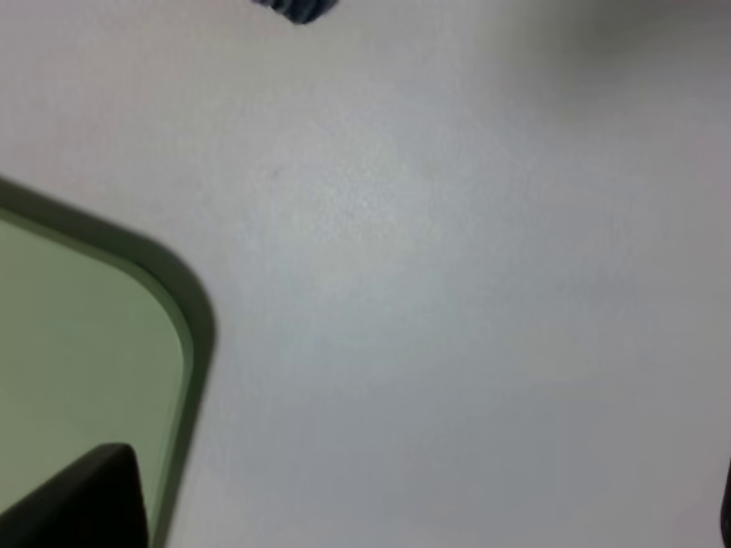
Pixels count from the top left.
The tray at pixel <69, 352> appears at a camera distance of 30.3 centimeters.
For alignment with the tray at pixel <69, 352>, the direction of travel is left.
